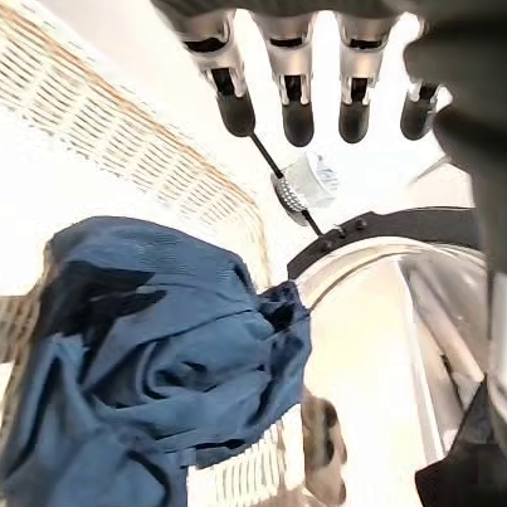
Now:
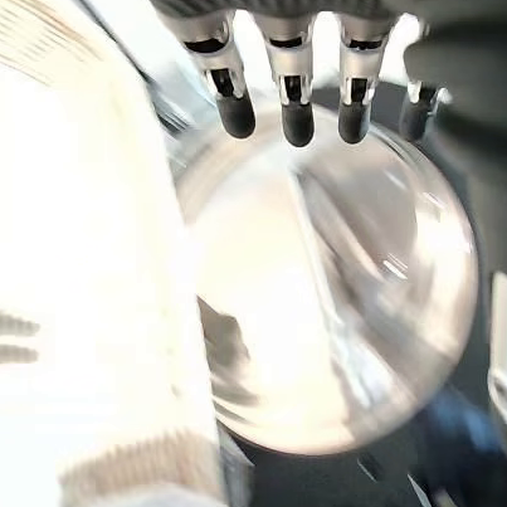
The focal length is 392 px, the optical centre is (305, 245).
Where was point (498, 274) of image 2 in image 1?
on the gripper
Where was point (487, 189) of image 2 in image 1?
on the gripper
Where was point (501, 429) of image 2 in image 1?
on the gripper
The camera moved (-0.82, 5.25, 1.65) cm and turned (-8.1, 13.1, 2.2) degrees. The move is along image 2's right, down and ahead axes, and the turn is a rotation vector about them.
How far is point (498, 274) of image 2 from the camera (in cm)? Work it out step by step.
Match in image 1: it moves with the camera, so can't triangulate
Depth ≈ 6.9 cm
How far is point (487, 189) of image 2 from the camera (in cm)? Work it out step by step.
Match in image 1: it moves with the camera, so can't triangulate
Depth ≈ 6.1 cm
